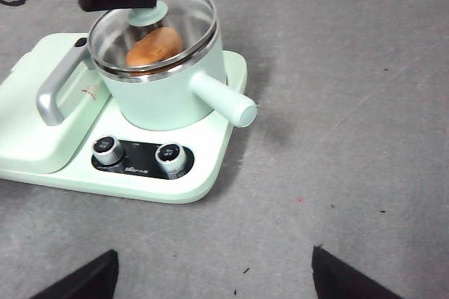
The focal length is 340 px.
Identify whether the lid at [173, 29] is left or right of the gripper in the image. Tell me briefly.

left

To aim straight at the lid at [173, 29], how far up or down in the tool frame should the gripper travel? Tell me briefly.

3.6 in up.

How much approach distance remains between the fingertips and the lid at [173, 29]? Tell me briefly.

13.3 in or so.

